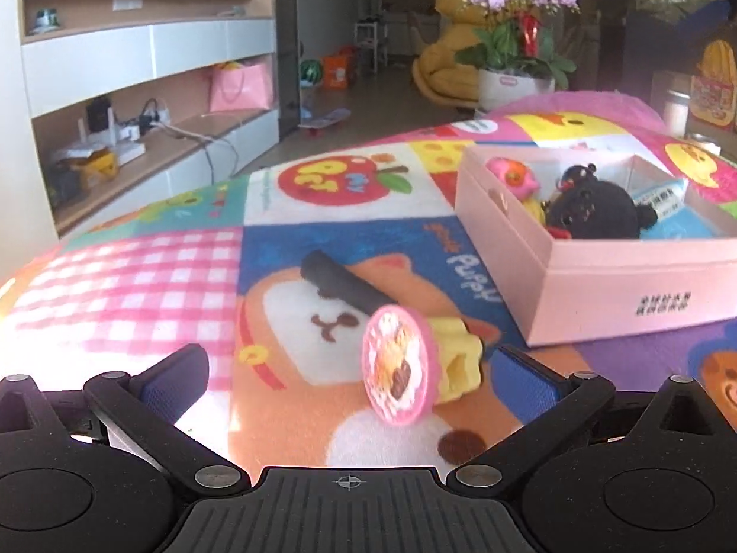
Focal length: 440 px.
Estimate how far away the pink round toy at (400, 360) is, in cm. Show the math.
Actual size ≈ 5.4 cm
Endpoints: (394, 304), (407, 425)
Size in the image = √((407 - 394)² + (425 - 304)²) = 122 px
Distance = focal length × actual size / size in the image = 440 × 5.4 / 122 = 19.5 cm
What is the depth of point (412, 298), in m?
0.29
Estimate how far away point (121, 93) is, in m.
1.56
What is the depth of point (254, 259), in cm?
33.0
